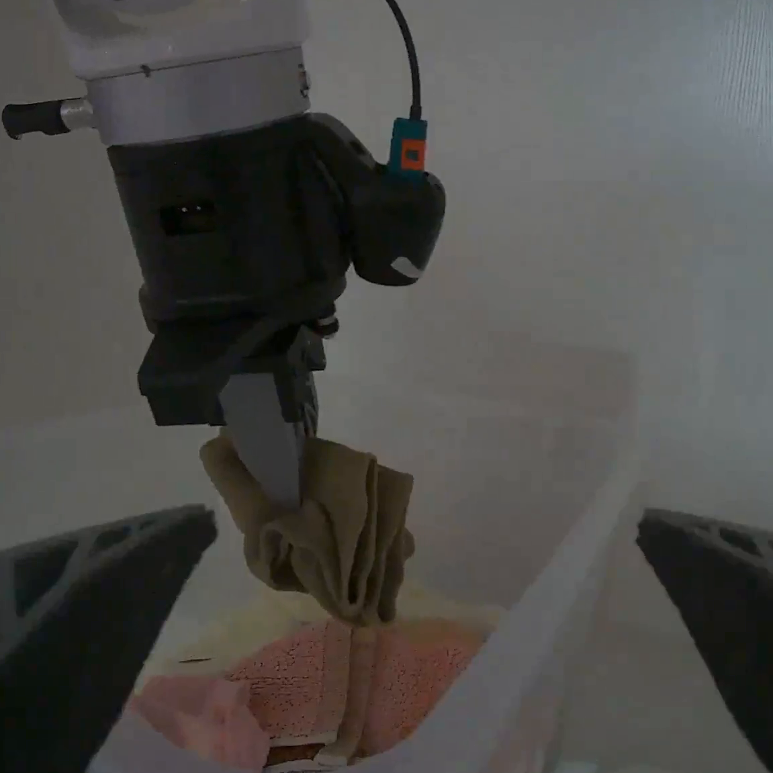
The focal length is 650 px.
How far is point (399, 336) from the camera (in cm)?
69.2
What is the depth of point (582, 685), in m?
0.51
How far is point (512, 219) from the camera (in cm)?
63.0
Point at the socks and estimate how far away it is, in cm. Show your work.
Pixel: (338, 538)
Endpoints: (221, 497), (413, 553)
Apparent size = sqrt((413 - 221)**2 + (553 - 497)**2) = 200 px
Physical size ~ 9.0 cm
Distance = focal length * physical size / apparent size = 650 * 9.0 / 200 = 29.2 cm
